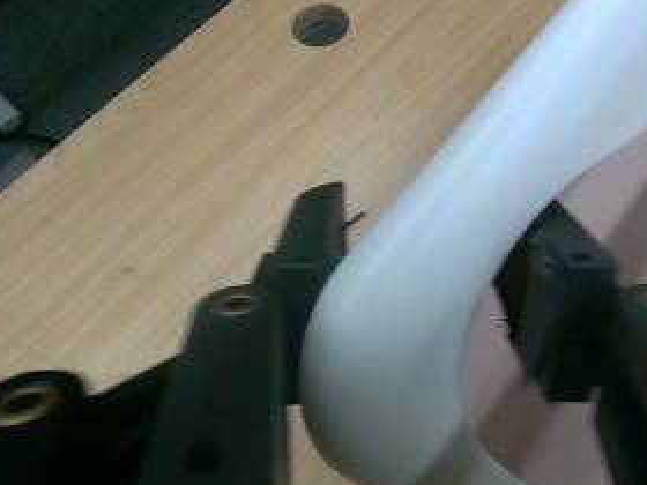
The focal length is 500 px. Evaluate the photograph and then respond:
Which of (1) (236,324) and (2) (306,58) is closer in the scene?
(1) (236,324)

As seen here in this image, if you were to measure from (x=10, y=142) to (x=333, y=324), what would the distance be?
4.813 ft

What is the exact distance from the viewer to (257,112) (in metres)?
0.407

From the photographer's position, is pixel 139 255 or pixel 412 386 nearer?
pixel 412 386

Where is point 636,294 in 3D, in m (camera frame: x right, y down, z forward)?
(0.048, 0.008, 0.072)

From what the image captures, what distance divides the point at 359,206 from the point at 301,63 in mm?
145

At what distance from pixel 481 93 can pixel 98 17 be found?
1.384 m

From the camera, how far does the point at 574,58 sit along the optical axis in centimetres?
8.3

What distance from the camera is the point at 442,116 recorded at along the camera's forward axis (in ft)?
1.240

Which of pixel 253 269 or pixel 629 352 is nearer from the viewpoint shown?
pixel 629 352

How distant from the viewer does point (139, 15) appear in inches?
56.21

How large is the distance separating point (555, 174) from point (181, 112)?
0.379 metres

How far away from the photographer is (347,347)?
3.15 inches

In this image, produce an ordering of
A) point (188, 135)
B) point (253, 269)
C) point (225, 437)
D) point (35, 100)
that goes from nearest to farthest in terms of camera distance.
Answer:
point (225, 437) < point (253, 269) < point (188, 135) < point (35, 100)

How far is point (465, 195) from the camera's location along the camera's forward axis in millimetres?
81

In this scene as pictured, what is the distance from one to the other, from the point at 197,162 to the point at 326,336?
337 millimetres

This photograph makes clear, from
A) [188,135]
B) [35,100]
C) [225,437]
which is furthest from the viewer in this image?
[35,100]

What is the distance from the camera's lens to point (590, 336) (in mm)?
76

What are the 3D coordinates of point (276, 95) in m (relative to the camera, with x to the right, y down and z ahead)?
(-0.037, -0.118, 0.410)

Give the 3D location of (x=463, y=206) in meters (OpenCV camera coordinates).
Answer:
(0.023, -0.006, 0.081)

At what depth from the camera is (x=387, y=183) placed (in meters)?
0.361

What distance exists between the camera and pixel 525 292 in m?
0.084
